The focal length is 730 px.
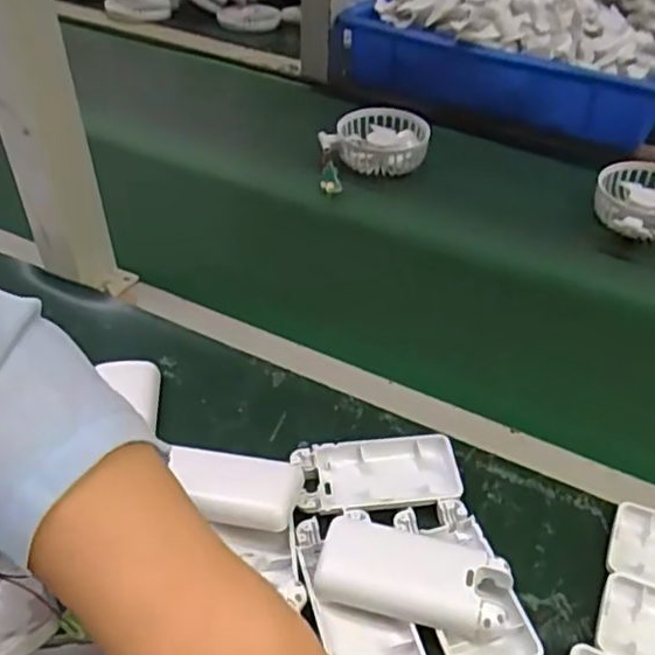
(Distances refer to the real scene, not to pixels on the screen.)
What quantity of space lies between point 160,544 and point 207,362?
9.55 inches

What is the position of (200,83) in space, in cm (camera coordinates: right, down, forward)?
(-16.1, -30.7, 93.1)

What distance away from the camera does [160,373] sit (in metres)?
0.48

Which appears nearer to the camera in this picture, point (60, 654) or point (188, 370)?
point (60, 654)

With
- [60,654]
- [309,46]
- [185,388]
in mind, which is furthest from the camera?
[309,46]

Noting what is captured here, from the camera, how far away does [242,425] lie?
0.46m

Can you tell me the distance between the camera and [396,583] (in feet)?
1.15

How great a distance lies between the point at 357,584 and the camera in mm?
352

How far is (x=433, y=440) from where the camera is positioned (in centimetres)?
43.5

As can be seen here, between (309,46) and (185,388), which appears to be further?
(309,46)

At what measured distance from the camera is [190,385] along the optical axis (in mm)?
487

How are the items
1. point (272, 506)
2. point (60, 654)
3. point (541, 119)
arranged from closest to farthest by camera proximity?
point (60, 654) < point (272, 506) < point (541, 119)

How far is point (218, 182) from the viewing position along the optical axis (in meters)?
0.72

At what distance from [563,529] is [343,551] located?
128 millimetres

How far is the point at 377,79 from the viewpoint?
0.81 metres

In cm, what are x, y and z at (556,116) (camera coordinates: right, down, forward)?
(23.6, -21.8, 75.4)

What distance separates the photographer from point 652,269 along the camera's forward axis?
24.09 inches

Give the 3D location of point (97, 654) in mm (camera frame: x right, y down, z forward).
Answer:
(-108, 153, 336)

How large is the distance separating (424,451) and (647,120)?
1.587 ft

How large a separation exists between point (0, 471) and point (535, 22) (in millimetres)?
738

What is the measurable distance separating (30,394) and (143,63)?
785 mm

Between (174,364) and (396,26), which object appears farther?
(396,26)

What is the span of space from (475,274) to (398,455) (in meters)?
0.20
